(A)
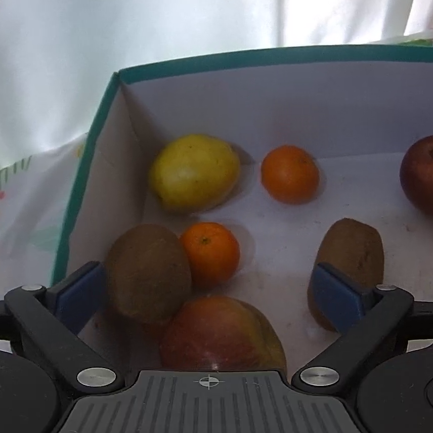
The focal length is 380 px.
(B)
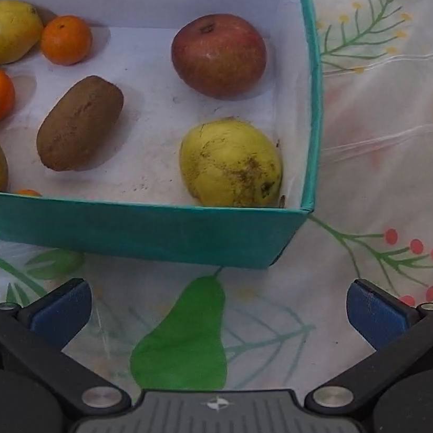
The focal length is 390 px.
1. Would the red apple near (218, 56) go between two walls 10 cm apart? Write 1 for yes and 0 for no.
1
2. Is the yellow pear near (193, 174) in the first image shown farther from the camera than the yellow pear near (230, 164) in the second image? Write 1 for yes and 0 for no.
1
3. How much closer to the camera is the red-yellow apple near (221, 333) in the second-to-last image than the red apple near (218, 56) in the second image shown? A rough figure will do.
9 cm
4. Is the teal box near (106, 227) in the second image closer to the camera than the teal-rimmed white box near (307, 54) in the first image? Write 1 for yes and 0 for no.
1
